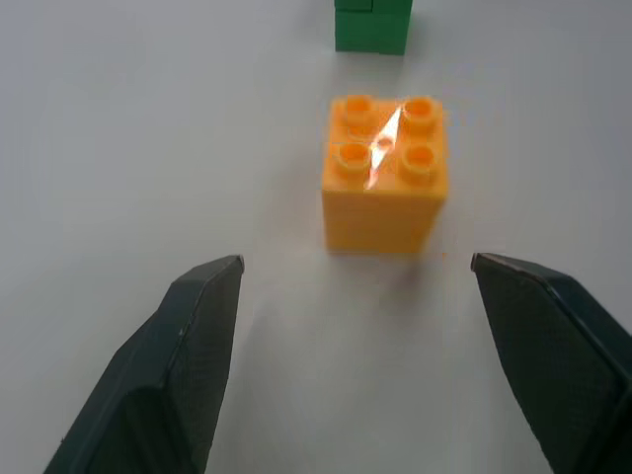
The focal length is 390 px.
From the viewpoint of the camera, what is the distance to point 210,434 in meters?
0.073

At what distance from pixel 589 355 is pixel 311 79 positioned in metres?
0.141

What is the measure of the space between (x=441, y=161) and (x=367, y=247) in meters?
0.035

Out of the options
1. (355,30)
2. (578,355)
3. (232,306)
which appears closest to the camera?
(578,355)

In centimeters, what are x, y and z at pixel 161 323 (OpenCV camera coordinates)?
(-2.6, 1.4, 6.4)

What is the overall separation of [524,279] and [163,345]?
0.067 m

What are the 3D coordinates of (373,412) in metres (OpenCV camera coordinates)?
(0.015, 0.044, 0.098)

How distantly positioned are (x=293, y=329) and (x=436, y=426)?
44 millimetres

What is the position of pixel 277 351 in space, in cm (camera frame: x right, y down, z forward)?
(-1.0, 3.1, 10.7)

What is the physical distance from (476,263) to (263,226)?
65 mm

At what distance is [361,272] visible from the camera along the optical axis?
0.118 metres

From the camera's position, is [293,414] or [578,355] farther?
[293,414]

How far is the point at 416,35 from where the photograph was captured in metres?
0.172

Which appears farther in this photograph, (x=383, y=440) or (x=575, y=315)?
(x=383, y=440)

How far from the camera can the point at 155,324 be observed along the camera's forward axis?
0.064 metres

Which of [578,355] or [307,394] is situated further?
[307,394]

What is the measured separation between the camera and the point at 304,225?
0.416 feet

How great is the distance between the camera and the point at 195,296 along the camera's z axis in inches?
2.72

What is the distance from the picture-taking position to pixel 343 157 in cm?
9.7

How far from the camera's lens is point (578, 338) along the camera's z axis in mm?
62

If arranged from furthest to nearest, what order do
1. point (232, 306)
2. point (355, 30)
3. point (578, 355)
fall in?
point (355, 30)
point (232, 306)
point (578, 355)

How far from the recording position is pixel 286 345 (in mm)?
108

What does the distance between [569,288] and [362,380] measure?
0.055 metres
